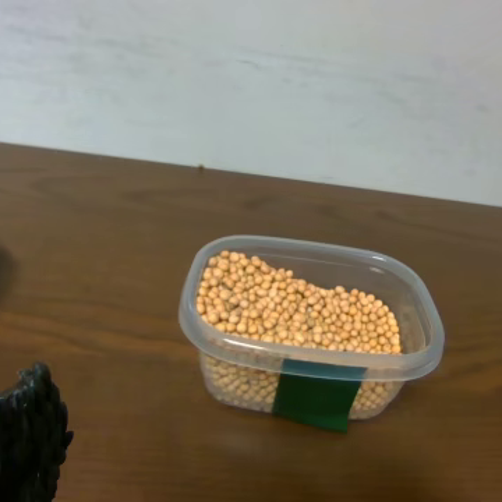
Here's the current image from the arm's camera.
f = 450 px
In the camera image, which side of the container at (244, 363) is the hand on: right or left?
right

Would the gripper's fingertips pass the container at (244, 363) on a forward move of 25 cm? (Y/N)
Y

